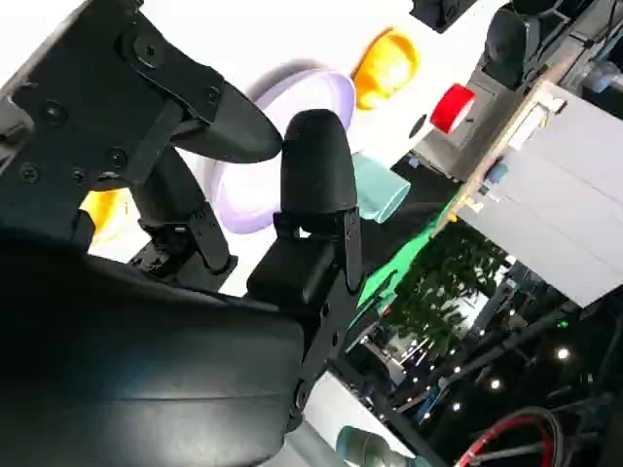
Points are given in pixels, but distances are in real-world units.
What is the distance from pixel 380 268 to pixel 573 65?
5.305 ft

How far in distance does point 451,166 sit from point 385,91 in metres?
1.89

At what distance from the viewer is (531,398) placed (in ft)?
13.69

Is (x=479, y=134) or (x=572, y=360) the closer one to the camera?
(x=479, y=134)

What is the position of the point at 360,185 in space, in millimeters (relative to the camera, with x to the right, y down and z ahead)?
(73, -78, 571)

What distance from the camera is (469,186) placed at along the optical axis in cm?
207.3

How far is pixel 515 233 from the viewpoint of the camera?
90.26 inches

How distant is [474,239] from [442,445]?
2721 mm

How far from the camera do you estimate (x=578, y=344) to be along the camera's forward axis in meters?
3.82

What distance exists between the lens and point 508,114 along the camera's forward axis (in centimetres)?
183.7

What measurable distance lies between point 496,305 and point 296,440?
325.4 centimetres

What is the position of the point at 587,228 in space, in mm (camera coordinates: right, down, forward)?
(1476, -51, 2023)

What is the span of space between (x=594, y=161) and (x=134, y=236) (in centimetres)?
217.2

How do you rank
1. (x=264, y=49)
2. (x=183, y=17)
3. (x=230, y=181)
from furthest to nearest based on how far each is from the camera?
1. (x=230, y=181)
2. (x=264, y=49)
3. (x=183, y=17)

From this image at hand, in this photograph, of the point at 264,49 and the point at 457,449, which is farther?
the point at 457,449

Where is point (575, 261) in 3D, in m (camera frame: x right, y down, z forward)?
(1.512, 0.136, 2.165)

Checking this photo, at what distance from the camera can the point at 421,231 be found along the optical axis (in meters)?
1.12

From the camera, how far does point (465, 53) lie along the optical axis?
2.240 feet

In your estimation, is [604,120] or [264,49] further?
[604,120]

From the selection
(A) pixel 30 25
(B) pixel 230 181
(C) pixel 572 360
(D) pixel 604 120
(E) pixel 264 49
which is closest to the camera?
(A) pixel 30 25

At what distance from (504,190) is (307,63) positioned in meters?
2.15

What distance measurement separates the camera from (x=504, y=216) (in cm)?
227.8

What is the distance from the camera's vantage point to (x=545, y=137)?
1897 mm
